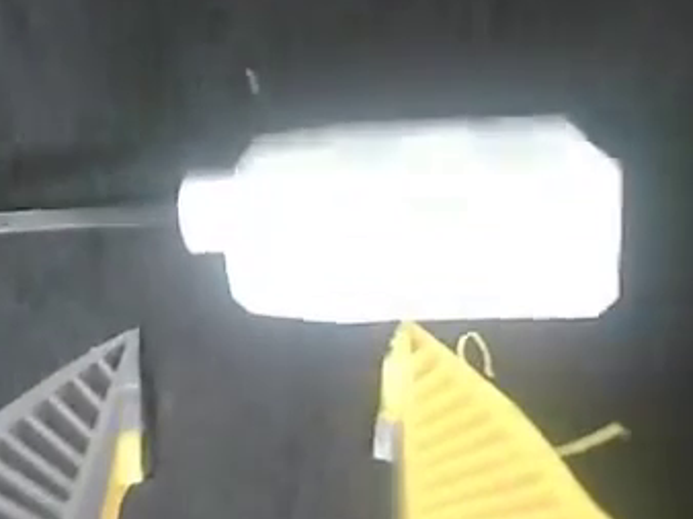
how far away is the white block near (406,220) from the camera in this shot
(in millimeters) Depth: 123 mm.
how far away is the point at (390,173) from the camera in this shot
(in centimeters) Approximately 12.4 cm.
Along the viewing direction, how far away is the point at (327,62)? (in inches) Around 5.5 in.
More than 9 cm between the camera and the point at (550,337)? yes
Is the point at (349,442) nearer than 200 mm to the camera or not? yes
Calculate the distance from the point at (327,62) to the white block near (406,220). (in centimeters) Straight line: 3.1 cm.
